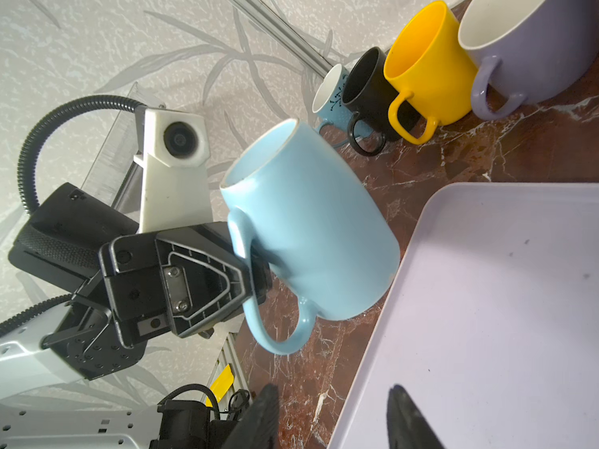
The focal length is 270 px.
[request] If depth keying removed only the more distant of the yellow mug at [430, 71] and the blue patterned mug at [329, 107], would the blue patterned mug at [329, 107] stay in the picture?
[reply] No.
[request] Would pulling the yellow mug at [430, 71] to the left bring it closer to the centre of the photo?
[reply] Yes.
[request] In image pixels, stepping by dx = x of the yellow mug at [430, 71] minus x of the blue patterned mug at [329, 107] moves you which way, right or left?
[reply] Right.
